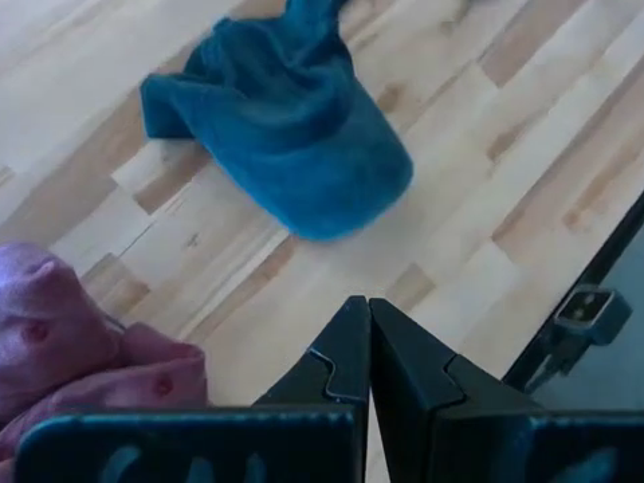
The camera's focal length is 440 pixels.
(1) Determine the distance from the dark red hat at (24, 341) to the spot at pixel (505, 73). (Unit: cm) A rough figure will do.
Solution: 45 centimeters
(2) Depth comparison between the spot at pixel (624, 124) and the spot at pixel (26, 313): which is farther?
Solution: the spot at pixel (624, 124)
(3) How far does the spot at pixel (65, 279) sit from the spot at pixel (150, 254) in cm? A rough figure will do.
Solution: 16 centimeters
(4) Distance of the spot at pixel (458, 62) from the lens in cm? A rough figure will do.
Solution: 42 centimeters
(5) the depth at the dark red hat at (24, 341) in cm? A rough figure will do.
Solution: 19 centimeters
(6) Find the distance between the spot at pixel (505, 73) and the camera. (Unit: cm) A rough figure will do.
Solution: 43 centimeters
(7) what depth is the spot at pixel (517, 224) at
(Unit: cm) A rough figure will do.
Solution: 41 centimeters
